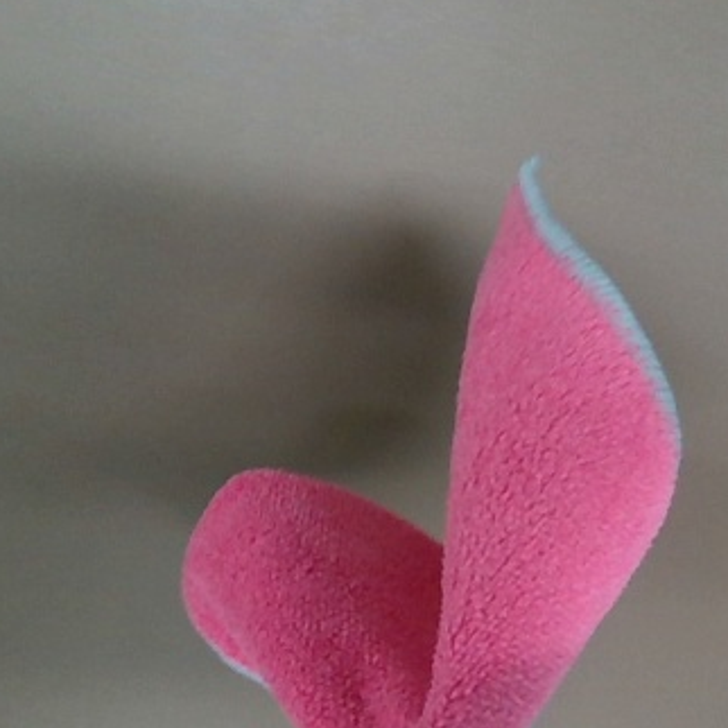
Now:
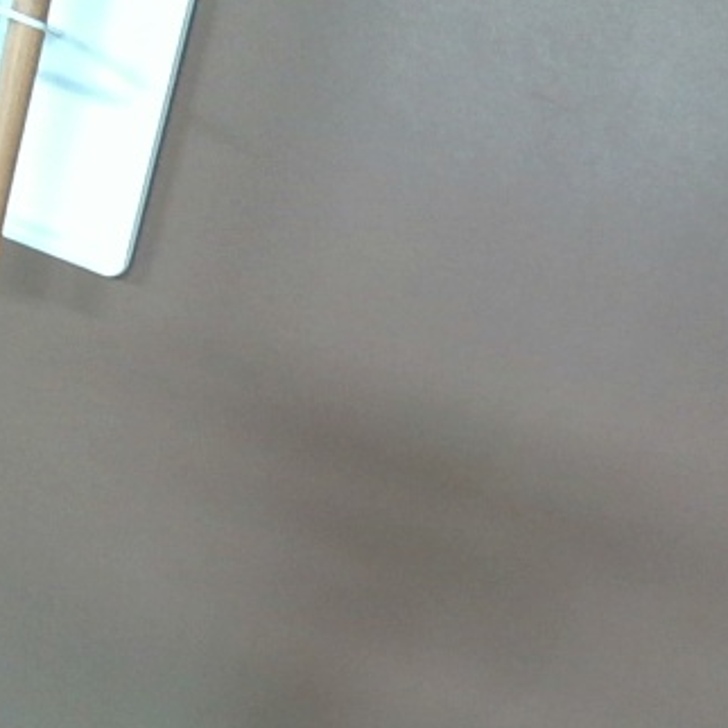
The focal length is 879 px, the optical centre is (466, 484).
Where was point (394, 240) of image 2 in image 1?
out of view
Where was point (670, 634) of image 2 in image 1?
out of view
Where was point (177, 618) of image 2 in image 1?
out of view
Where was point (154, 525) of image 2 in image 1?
out of view
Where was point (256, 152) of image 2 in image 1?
out of view
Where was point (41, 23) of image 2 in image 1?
out of view
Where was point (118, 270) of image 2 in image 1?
out of view
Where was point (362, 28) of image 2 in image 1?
out of view
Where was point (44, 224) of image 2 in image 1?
out of view
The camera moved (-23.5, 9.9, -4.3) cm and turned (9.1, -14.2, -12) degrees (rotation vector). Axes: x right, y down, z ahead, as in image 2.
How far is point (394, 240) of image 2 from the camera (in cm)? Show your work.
Same point in image 1: out of view, so can't triangulate
Estimated depth ~ 50.4 cm
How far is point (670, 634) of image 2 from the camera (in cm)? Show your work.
Same point in image 1: out of view, so can't triangulate
Estimated depth ~ 56.4 cm
